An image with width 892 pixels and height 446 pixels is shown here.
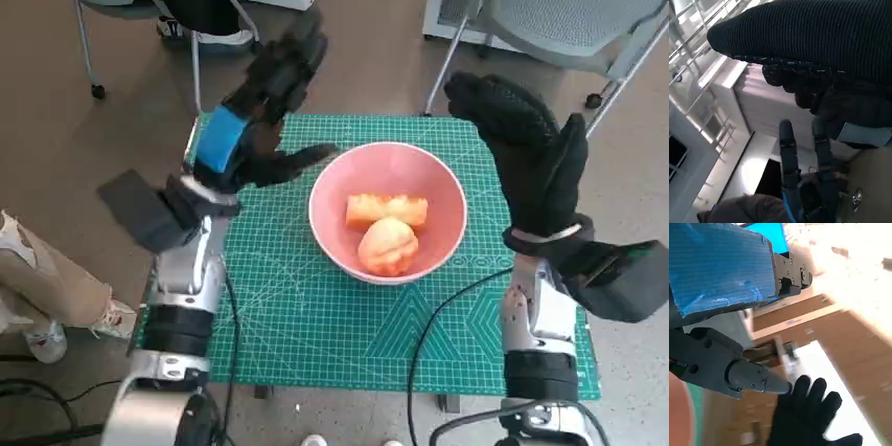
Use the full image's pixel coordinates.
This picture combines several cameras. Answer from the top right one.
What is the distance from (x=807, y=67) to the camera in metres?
0.072

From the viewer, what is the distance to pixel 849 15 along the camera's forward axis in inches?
2.34

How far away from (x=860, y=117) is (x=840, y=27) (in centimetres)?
83.3

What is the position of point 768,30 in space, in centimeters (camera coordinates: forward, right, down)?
(7.2, -0.5, -3.1)

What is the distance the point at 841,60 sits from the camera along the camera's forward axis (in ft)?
0.210

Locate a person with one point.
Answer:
(752, 209)

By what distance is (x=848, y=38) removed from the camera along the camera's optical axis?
0.061m

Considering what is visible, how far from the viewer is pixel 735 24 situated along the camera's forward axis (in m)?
0.079

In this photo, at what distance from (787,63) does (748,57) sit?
0.059ft

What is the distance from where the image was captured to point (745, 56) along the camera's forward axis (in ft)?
0.270

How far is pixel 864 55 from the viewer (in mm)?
60

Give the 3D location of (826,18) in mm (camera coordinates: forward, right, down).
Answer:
(62, 16, -32)

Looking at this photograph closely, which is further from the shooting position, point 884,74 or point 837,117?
point 837,117

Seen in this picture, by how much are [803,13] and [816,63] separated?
1.8 cm

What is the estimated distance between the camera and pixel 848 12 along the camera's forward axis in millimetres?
60

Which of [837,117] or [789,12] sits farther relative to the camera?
[837,117]
